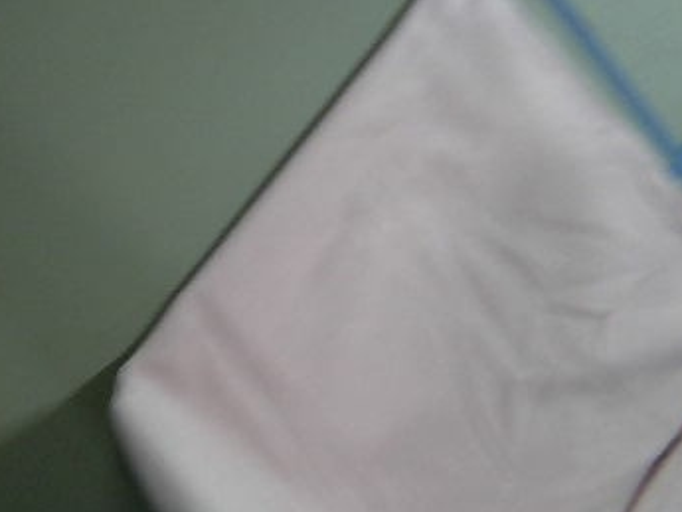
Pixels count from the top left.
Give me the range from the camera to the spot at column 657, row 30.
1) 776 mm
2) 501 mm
2)
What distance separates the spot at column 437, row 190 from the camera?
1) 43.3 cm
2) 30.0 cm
1)
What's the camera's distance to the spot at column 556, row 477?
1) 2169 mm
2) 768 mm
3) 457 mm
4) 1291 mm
3)
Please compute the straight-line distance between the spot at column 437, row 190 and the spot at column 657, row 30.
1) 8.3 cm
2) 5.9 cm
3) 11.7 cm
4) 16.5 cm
4)
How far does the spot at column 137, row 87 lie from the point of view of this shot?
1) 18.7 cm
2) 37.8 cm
2)
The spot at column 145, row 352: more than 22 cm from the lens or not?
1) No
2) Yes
2)
